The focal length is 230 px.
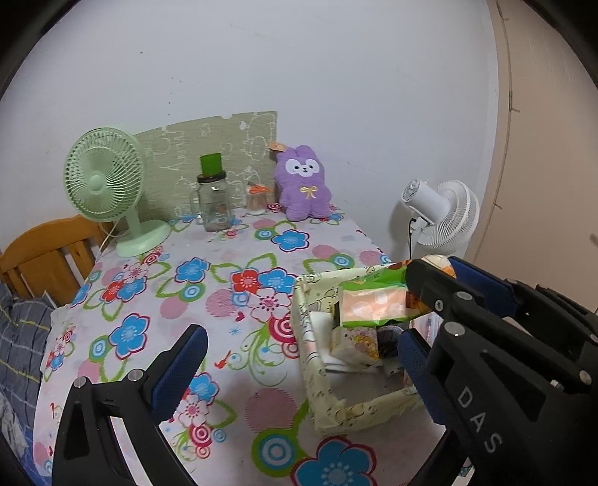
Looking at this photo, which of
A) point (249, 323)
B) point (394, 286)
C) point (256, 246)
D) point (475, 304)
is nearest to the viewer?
point (475, 304)

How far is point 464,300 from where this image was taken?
0.227 ft

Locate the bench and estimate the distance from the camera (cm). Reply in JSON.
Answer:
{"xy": [224, 269], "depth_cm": 42.6}

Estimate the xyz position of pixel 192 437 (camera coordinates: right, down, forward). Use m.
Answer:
(-0.121, 0.196, 0.178)

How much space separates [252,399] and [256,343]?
8.2 cm

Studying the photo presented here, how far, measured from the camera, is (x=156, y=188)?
0.566 meters

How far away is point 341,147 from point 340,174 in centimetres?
9.3

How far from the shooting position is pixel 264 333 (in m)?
0.309

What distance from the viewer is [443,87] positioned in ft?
1.880

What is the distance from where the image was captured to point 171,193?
59.1cm

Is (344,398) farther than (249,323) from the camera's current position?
No

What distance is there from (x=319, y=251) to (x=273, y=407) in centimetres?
32.4

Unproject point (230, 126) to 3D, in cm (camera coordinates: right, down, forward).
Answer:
(-19.6, -37.6, 53.8)

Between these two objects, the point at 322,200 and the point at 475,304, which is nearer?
the point at 475,304

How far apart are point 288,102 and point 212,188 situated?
332mm

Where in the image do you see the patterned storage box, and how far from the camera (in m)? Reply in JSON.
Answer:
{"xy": [310, 378], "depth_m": 0.170}

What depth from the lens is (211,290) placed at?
377 mm

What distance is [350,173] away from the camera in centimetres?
71.9

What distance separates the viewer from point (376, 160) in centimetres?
71.5
